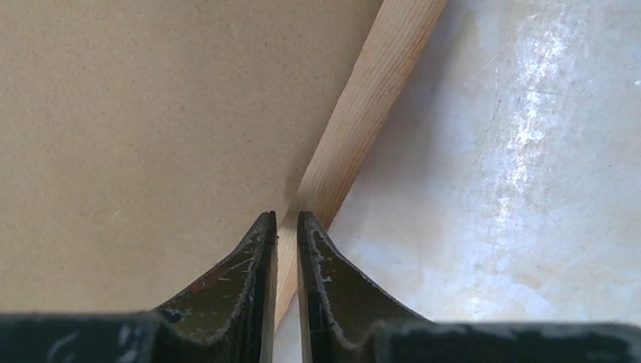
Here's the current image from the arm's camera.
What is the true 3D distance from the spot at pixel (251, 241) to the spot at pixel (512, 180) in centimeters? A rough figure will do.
Somewhere around 8 cm.
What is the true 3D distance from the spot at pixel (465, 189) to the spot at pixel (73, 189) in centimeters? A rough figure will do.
Somewhere around 15 cm.
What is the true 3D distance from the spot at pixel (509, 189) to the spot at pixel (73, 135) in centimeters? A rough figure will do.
Somewhere around 15 cm.
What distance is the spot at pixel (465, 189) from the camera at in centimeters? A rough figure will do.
I'd say 16 cm.
